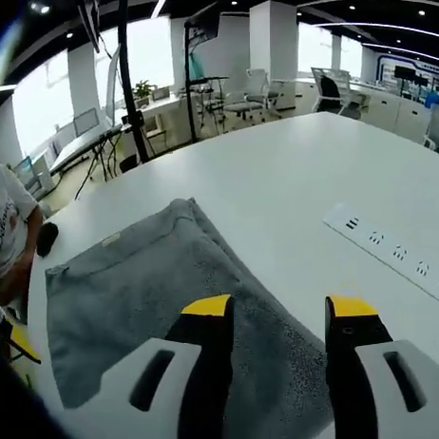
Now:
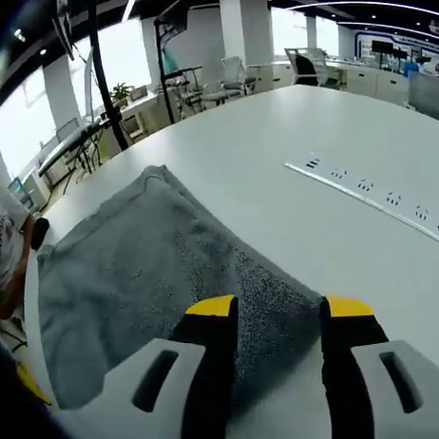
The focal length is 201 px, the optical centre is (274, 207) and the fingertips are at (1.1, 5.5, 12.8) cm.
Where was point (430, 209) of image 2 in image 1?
out of view
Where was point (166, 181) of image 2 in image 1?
[198, 224]
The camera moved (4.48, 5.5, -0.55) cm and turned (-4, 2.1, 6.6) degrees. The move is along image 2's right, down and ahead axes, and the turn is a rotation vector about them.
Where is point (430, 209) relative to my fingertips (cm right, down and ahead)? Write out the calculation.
In image 1: out of view, so can't triangulate
Estimated depth ≈ 20.4 cm
Right of the camera ≈ 20.4 cm
Down from the camera ≈ 0.2 cm
Offset = (right, down, depth) - fingertips = (20.4, 0.2, 20.4) - (1.1, 5.5, 12.8) = (19.3, -5.3, 7.6) cm
Would the fingertips close on that exact spot? no
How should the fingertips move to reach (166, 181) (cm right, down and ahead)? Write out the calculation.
In image 1: (198, 224)
Lens distortion: too large to triangulate
Estimated depth ≈ 28.5 cm
Right of the camera ≈ -17.2 cm
Down from the camera ≈ -4.1 cm
Offset = (right, down, depth) - fingertips = (-17.2, -4.1, 28.5) - (1.1, 5.5, 12.8) = (-18.3, -9.6, 15.7) cm
Would the fingertips close on that exact spot? no
